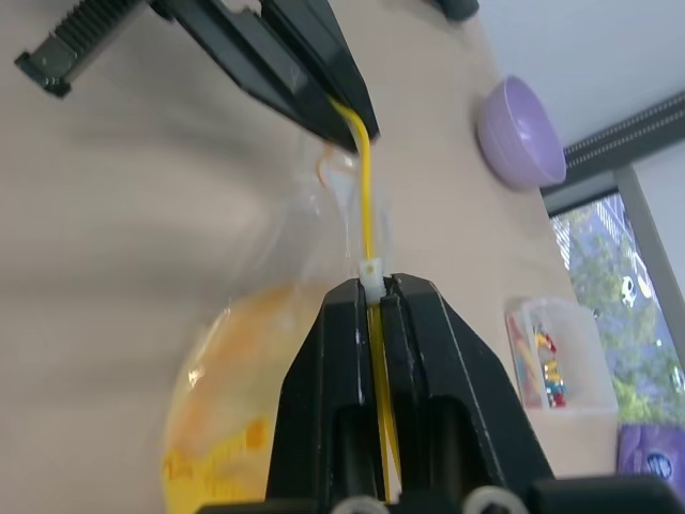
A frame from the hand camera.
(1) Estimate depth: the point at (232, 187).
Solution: 9.1 inches
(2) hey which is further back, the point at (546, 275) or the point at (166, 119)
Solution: the point at (546, 275)
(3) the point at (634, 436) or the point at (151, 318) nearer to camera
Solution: the point at (151, 318)
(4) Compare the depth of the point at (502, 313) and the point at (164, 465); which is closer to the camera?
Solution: the point at (164, 465)
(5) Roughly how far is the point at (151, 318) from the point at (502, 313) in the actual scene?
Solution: 11.8 inches
